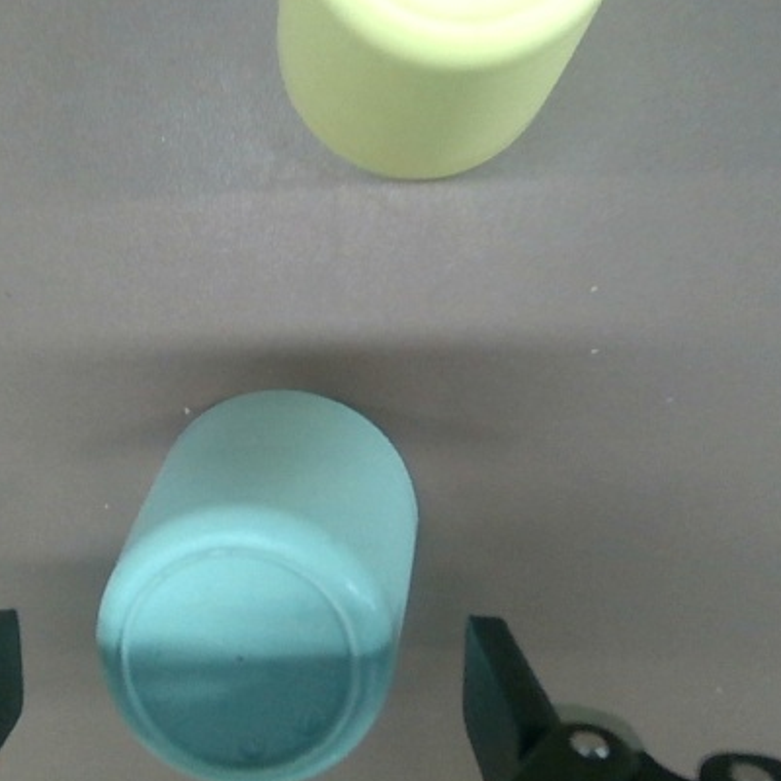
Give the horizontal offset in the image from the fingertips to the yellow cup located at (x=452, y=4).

3.5 cm right

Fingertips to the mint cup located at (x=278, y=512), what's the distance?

4.3 cm

